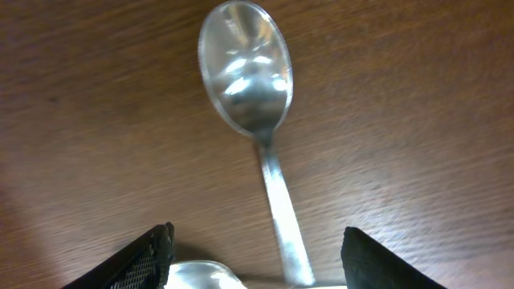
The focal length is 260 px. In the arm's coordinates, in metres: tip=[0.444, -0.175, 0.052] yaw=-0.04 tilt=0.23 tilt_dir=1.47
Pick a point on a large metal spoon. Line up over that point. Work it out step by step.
Large metal spoon: at (243, 54)
Spot straight below the gripper: (253, 183)
Gap right in the picture ≈ -0.006 m
Gap up in the picture ≈ 0.071 m
Picture right, in the arm's axes = (cos(yaw), sin(yaw)) = (cos(-0.04), sin(-0.04)) = (0.999, -0.040)
Picture up, in the arm's axes = (-sin(yaw), cos(yaw)) = (0.040, 0.999)
Move = gap right × picture right + gap up × picture up = -0.006 × (0.999, -0.040) + 0.071 × (0.040, 0.999) = (-0.003, 0.071) m
Goal = tip + move = (0.444, -0.175) + (-0.003, 0.071) = (0.441, -0.104) m
Length of the move = √((-0.003)² + 0.071²) = 0.071 m
Lined up before moving (within 0.02 m)? 0.071 ≥ 0.02, so no
